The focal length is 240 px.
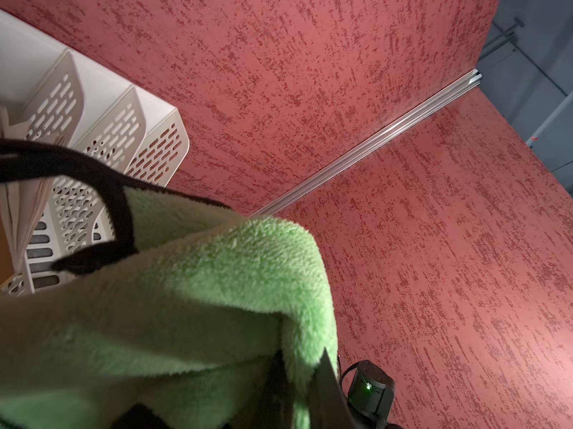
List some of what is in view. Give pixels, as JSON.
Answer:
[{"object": "cloth", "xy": [183, 297]}]

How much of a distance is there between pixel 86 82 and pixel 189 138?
198 mm

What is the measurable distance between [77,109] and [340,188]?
0.710 m

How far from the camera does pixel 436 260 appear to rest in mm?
682

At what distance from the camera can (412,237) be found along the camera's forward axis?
722 millimetres

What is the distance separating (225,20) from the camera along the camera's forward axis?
0.361 metres

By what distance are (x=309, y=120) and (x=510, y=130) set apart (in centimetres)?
58.1

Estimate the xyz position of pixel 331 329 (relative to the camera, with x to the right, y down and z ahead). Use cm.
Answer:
(1.6, 3.7, 8.2)

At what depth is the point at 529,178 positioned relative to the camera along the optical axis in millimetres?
609

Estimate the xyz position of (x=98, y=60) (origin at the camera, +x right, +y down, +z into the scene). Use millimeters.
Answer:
(-263, -204, 355)

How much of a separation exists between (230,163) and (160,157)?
0.694 ft

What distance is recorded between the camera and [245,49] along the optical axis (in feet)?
1.335

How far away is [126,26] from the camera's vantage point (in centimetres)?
33.2

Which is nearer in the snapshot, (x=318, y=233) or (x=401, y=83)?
(x=401, y=83)

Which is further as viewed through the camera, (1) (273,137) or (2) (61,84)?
(1) (273,137)

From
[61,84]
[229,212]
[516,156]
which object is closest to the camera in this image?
[229,212]

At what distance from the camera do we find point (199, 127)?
51.6 cm

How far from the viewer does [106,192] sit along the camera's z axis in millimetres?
85
